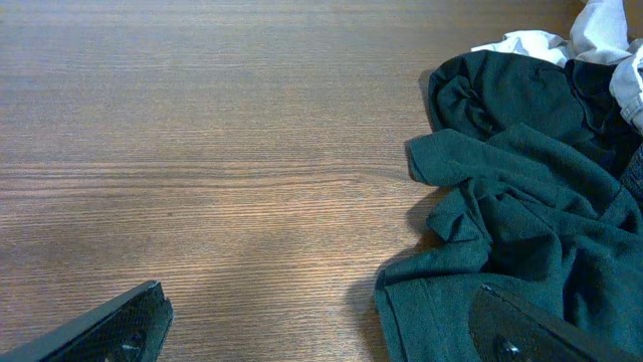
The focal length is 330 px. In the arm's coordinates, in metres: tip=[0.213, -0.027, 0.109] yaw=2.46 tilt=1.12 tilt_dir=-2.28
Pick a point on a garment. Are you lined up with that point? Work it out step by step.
Garment: at (537, 220)
Where the gripper would land, going straight down: below the image
Error right in the image ≈ 0.153 m
Error up in the image ≈ 0.087 m
Image right, in the arm's axes = (cos(yaw), sin(yaw)) = (cos(2.46), sin(2.46)) = (-0.777, 0.630)
Image up, in the arm's axes = (-sin(yaw), cos(yaw)) = (-0.630, -0.777)
Move = error right × image right + error up × image up = 0.153 × (-0.777, 0.630) + 0.087 × (-0.630, -0.777) = (-0.174, 0.029) m
Target = tip + move = (0.213, -0.027) + (-0.174, 0.029) = (0.039, 0.002) m
Length of the move = √((-0.174)² + 0.029²) = 0.176 m
Lined up (within 0.02 m)? 0.176 ≥ 0.02, so no
